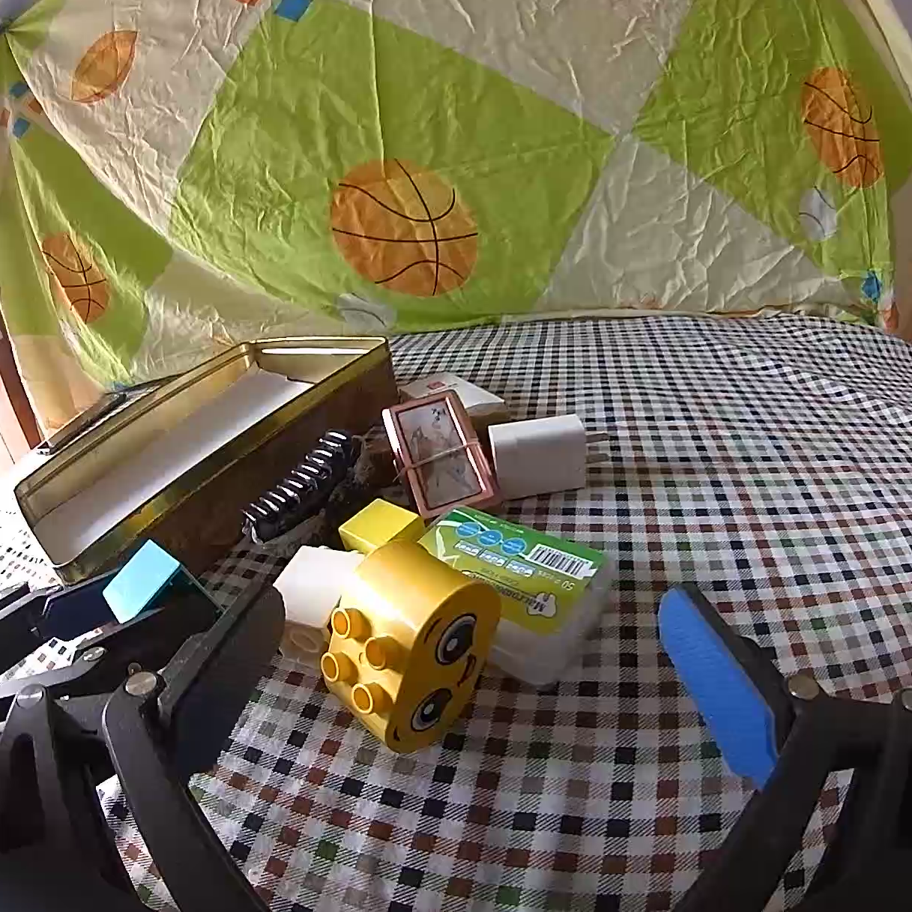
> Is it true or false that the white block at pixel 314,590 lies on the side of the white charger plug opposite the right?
true
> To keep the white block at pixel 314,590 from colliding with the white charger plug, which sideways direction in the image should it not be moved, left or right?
right
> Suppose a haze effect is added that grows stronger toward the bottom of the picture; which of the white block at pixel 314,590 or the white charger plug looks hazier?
the white block
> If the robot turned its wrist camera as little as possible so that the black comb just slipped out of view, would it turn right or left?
right
